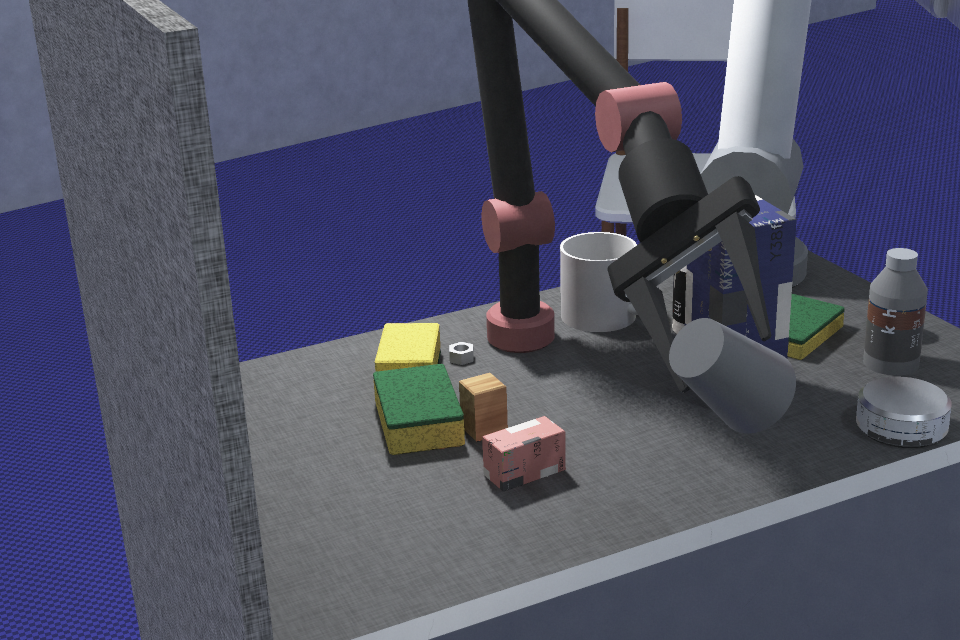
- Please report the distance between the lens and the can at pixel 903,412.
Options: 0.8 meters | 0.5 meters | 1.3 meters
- 1.3 meters
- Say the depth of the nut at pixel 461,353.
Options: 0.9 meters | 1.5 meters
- 1.5 meters
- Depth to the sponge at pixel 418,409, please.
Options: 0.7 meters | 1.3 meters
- 1.3 meters
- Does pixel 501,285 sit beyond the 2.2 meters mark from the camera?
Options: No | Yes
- No
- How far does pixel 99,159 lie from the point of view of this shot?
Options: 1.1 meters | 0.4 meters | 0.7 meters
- 1.1 meters
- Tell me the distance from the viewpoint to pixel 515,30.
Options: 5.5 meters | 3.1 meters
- 5.5 meters
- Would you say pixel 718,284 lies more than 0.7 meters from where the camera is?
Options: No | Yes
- Yes
